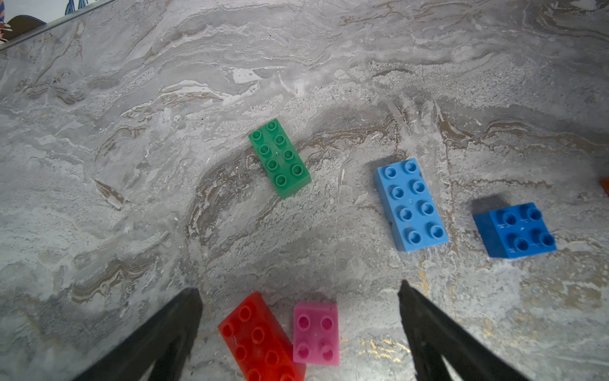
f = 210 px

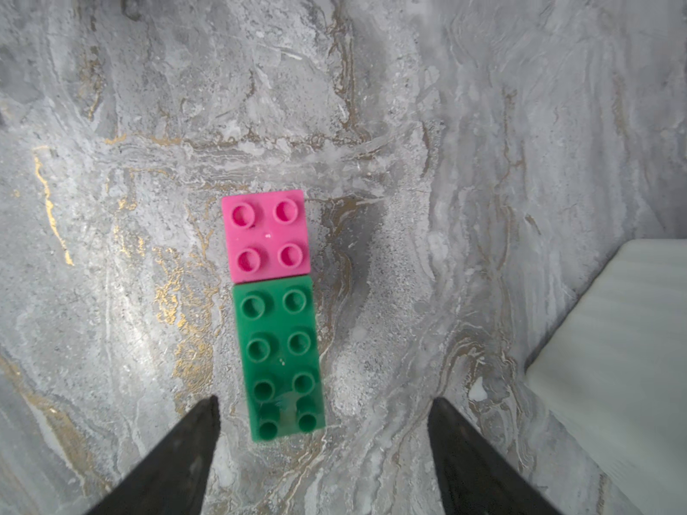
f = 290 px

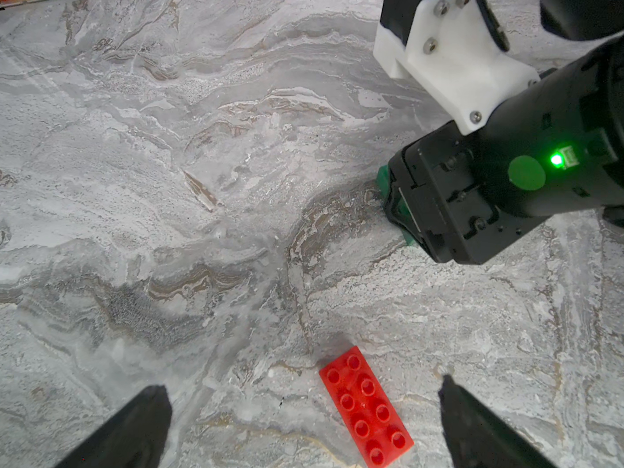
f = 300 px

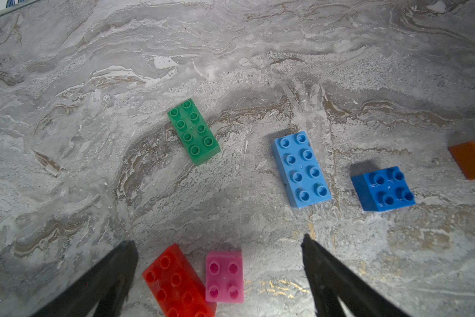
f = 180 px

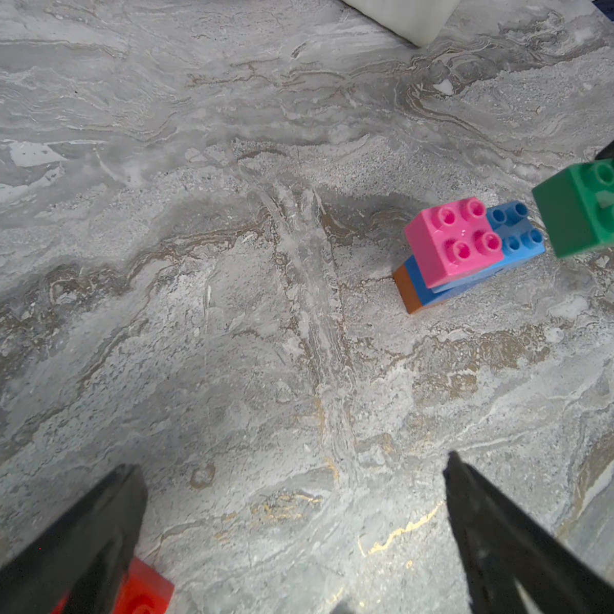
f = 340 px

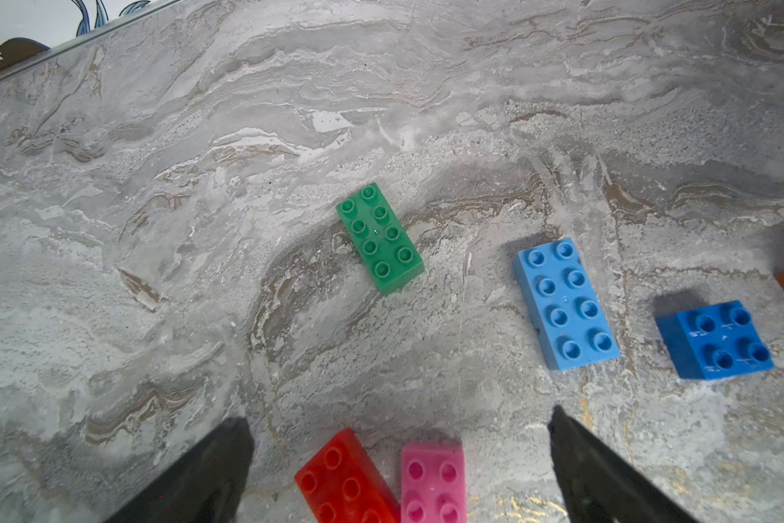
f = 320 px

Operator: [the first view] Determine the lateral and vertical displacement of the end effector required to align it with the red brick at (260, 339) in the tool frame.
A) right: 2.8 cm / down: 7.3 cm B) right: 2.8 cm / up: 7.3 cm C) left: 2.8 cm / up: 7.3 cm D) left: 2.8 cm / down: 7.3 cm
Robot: D)
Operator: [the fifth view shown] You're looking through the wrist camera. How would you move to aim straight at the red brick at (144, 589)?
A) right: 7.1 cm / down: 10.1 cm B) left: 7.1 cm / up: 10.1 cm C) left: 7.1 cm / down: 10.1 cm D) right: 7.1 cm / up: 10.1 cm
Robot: C)
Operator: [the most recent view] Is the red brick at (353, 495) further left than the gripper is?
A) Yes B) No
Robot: A)
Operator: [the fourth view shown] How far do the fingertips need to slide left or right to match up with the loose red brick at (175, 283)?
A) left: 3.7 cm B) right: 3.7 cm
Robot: A)
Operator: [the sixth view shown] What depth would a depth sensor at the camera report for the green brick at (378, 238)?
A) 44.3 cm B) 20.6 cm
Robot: B)
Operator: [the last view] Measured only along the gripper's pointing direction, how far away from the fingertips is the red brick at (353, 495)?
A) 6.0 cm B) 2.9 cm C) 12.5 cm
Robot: B)
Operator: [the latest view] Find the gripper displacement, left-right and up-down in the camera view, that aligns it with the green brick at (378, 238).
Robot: left: 1.4 cm / up: 0.4 cm
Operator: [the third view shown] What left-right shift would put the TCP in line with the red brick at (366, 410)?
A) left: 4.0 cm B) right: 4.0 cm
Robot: B)
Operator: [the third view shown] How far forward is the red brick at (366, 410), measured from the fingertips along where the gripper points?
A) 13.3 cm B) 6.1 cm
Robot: B)
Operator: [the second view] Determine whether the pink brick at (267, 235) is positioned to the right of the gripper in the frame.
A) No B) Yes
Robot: A)
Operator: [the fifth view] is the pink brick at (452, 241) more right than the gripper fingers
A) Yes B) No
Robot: A)
